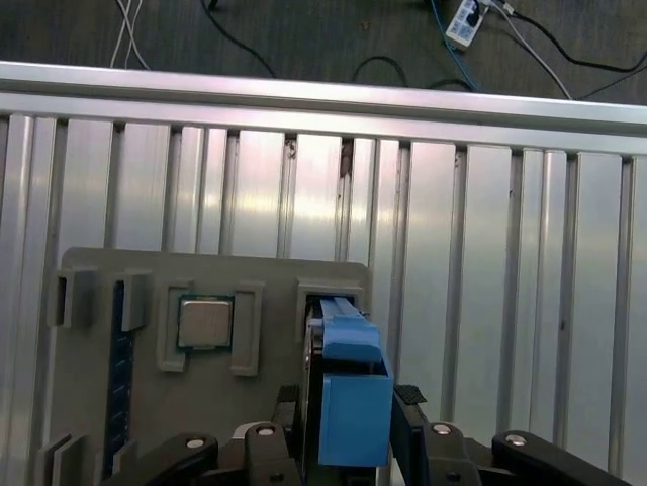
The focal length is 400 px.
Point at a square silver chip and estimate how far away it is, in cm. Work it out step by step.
Position in the image: (205, 318)
Opposite edges: (179, 323), (231, 325)
Apparent size = sqrt((231 - 179)^2 + (325 - 323)^2) = 52 px
Real size: about 3.2 cm
Distance = focal length * real size / apparent size = 400 * 3.2 / 52 = 24.6 cm
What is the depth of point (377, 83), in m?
1.14
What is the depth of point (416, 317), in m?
0.28
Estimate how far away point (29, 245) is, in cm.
27.5
